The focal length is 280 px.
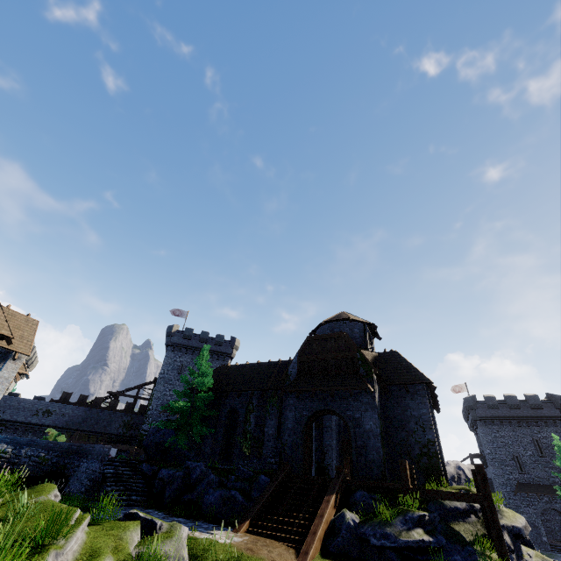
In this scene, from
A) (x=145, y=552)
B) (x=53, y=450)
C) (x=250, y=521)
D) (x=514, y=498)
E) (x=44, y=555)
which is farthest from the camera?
(x=514, y=498)

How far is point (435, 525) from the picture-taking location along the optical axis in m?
11.1

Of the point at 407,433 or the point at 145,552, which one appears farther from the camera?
the point at 407,433

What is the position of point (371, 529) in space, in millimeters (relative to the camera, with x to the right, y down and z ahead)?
(3323, 9102, 10273)

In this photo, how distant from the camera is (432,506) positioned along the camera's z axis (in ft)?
45.1

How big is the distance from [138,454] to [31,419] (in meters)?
14.5

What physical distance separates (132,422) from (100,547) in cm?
3844

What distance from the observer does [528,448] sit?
1496 inches

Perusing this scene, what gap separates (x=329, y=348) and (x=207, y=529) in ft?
41.1

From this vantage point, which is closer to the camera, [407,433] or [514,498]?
[407,433]

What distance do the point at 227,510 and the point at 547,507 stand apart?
147 ft

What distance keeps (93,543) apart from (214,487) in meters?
8.25

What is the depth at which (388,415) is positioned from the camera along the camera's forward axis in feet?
62.8

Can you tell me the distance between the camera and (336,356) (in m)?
19.9

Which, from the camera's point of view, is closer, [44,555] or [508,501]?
[44,555]

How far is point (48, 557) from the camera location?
513cm

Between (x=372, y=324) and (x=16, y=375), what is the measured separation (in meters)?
29.1

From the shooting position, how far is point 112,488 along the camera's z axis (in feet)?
48.8

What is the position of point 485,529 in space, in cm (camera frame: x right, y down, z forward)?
(947, 1150, 1298)

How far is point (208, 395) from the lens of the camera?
23.6 m

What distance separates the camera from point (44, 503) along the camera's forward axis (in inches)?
283

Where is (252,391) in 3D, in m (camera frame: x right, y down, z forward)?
(-2.39, 9.59, 24.25)

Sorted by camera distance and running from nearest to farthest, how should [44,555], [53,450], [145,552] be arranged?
[44,555]
[145,552]
[53,450]
